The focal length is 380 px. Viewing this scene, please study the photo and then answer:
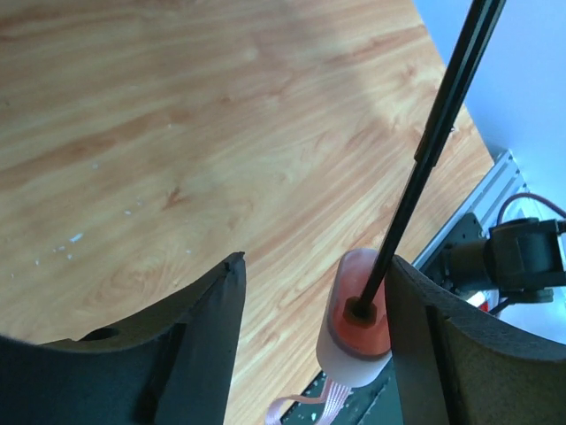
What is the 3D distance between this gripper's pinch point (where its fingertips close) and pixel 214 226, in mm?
195

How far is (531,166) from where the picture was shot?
64.6 cm

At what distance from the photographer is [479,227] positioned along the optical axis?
53.0cm

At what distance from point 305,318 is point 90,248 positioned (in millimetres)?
189

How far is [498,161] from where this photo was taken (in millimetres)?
633

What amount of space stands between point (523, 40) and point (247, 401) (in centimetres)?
62.2

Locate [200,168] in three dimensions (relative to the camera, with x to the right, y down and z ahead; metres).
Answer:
(-0.070, -0.037, 0.336)

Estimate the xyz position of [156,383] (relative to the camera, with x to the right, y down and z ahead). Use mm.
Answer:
(-22, 30, 68)

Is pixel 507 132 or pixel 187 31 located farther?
pixel 507 132

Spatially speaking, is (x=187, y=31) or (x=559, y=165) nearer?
(x=187, y=31)

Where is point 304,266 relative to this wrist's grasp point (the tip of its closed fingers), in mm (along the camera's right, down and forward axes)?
(9, 34, 222)

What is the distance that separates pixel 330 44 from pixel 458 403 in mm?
458

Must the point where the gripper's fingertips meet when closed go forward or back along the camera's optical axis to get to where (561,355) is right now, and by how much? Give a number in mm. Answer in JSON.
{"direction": "back", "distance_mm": 90}

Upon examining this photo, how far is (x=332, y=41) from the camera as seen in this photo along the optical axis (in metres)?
0.464

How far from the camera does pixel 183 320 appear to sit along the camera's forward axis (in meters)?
0.085

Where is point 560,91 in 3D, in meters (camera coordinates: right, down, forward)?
(0.430, -0.188, 0.554)

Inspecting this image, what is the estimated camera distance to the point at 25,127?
0.903 ft

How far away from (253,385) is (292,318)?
6.6cm

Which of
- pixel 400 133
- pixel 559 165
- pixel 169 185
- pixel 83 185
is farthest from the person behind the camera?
pixel 559 165

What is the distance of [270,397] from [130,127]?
0.818 ft

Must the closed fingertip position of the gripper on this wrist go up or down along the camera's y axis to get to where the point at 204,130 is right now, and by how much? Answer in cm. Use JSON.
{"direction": "up", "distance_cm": 9.1}

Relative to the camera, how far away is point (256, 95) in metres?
0.384

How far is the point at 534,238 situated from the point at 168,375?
0.402 meters

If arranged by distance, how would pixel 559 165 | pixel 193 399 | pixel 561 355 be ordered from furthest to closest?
1. pixel 559 165
2. pixel 193 399
3. pixel 561 355

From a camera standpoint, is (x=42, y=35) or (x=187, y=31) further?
(x=187, y=31)

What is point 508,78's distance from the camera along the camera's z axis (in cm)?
59.3

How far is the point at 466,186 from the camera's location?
1.826ft
